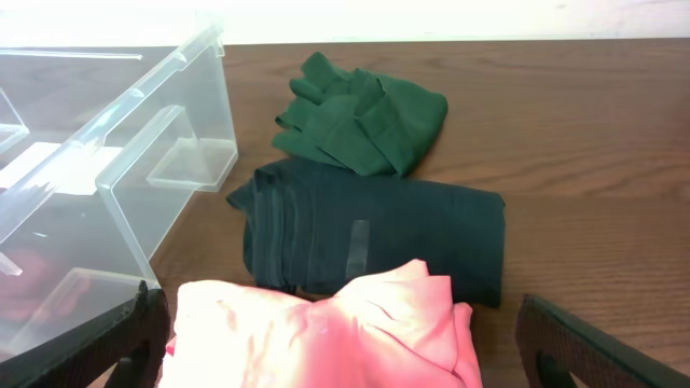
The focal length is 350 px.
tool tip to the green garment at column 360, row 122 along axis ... 0.222 m
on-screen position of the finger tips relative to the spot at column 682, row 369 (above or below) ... above
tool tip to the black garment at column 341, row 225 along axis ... 0.146 m
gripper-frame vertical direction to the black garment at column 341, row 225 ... down
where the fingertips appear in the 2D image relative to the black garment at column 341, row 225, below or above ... below
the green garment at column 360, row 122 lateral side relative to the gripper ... right
